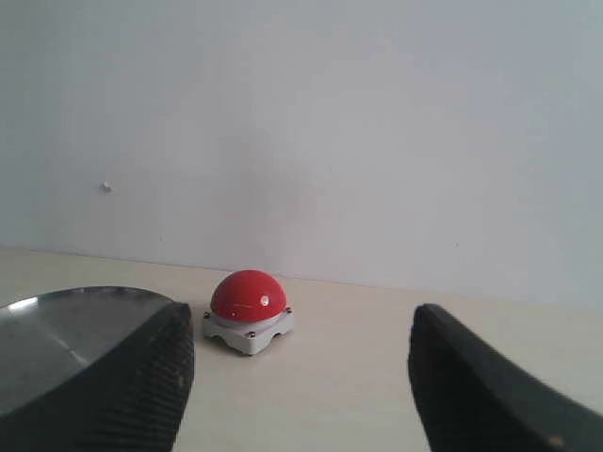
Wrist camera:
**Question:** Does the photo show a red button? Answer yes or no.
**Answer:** Yes.

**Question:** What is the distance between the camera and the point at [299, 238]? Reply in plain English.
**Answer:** 70.6 cm from the camera.

